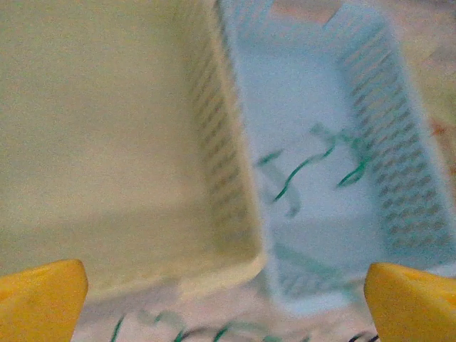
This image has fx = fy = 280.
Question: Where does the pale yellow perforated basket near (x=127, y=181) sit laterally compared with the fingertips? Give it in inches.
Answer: left by 3.5 inches

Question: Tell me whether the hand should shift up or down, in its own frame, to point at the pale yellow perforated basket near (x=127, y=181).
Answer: down

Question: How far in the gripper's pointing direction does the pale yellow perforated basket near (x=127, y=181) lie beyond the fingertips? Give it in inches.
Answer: 6.0 inches

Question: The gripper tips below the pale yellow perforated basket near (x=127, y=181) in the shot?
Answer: yes

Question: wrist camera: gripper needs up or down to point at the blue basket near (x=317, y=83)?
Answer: up

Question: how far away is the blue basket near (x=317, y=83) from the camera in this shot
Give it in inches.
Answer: 14.5 inches

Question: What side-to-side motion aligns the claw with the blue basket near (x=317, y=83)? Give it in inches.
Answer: right by 4.7 inches

